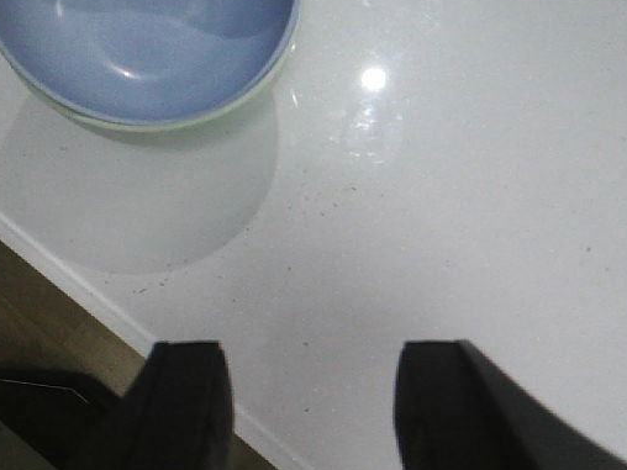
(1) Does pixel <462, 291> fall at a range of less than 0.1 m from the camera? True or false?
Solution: False
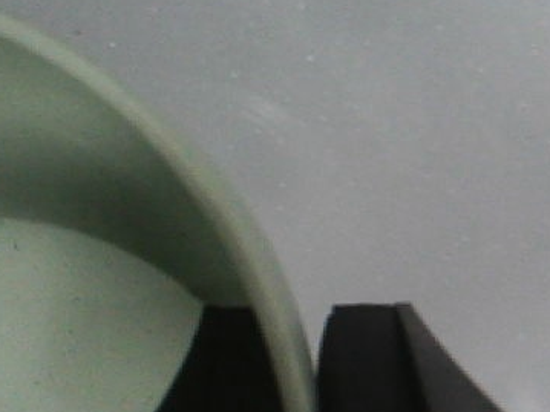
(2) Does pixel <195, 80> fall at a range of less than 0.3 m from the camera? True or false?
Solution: True
